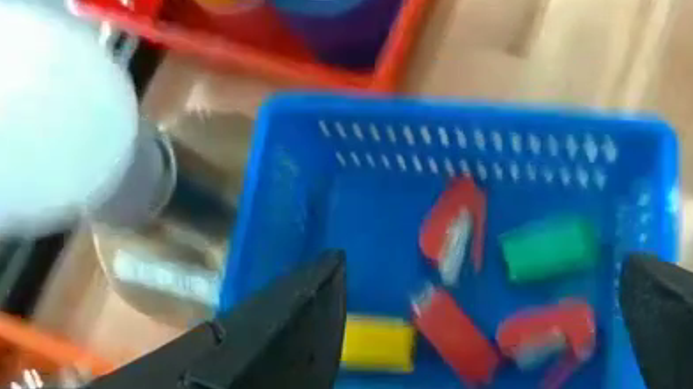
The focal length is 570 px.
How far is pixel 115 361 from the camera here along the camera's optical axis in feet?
0.903

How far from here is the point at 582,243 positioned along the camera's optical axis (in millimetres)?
214

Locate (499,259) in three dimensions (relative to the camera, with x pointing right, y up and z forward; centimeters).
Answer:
(6.5, -2.7, 23.6)

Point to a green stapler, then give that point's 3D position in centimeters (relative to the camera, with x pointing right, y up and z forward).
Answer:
(548, 248), at (8.1, -2.2, 21.9)

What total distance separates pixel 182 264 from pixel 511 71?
0.170m

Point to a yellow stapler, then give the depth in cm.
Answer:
(375, 342), 22.4 cm

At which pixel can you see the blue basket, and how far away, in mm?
(474, 145), 219 mm

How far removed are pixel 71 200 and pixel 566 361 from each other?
0.176 m

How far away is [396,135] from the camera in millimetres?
224

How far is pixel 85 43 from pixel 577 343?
0.613 feet

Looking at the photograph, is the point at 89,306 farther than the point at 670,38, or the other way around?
the point at 89,306

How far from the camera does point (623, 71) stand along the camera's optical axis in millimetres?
246

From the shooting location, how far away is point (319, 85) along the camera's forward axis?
0.225 m

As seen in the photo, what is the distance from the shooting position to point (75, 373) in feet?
0.840

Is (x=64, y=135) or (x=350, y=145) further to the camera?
(x=350, y=145)

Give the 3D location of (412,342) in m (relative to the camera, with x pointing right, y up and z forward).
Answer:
(0.027, -0.058, 0.226)

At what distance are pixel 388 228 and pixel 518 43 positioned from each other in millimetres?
108

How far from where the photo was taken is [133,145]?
0.168 metres

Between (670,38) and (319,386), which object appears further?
(670,38)

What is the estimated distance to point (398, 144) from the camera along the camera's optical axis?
9.14 inches
